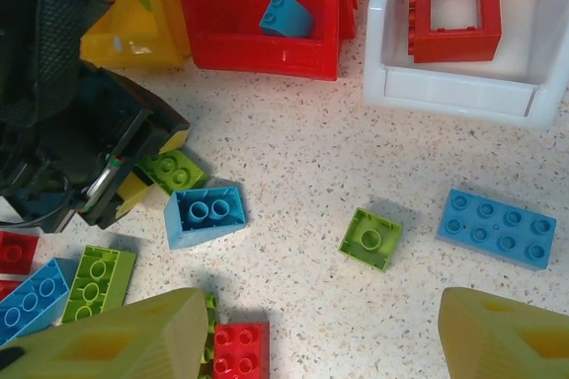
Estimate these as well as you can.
> Would it be wrong to say the gripper is to the right of the blue brick at pixel (203, 214) in the wrist camera image?
no
> Would a hand coming straight in from the right edge of the frame pass the blue brick at pixel (203, 214)'s horizontal position before reaching the small square green brick at pixel (370, 239)'s?
no
